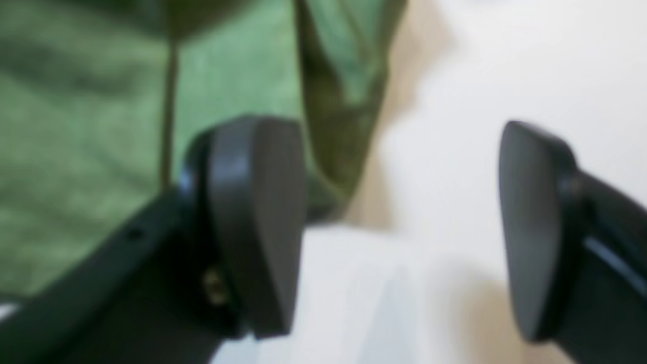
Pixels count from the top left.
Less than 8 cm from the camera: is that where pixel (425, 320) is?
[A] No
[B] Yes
A
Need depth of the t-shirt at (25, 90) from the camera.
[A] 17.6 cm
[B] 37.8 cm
A
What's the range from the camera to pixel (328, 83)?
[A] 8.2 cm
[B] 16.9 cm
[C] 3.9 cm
B
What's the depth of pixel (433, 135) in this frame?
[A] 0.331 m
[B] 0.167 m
B
